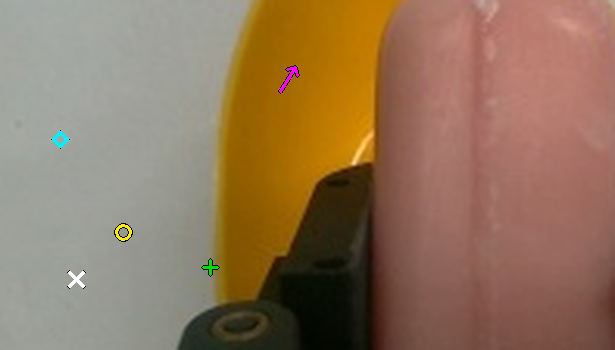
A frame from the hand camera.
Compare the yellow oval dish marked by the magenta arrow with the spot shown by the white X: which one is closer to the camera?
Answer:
The yellow oval dish marked by the magenta arrow.
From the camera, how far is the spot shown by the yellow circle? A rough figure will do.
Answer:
16cm.
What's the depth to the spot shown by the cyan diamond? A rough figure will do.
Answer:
16cm.
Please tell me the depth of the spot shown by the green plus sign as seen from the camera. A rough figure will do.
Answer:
15cm.
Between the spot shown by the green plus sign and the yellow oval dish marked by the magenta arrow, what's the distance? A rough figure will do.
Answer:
6cm.
